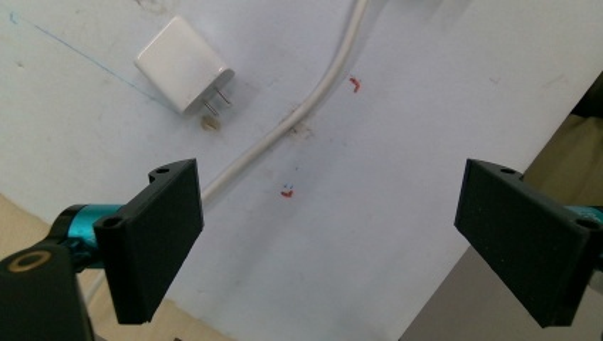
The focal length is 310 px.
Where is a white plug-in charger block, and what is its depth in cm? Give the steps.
Pixel: (182, 67)
Edge pixels: (165, 94), (213, 49)
Size in the image = √((213 − 165)² + (94 − 49)²) = 66 px
Physical size ≈ 4.4 cm
Distance = focal length × physical size / size in the image = 310 × 4.4 / 66 = 20.7 cm
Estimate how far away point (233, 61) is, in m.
0.229
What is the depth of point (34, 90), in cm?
23.6
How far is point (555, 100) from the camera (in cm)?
22.6
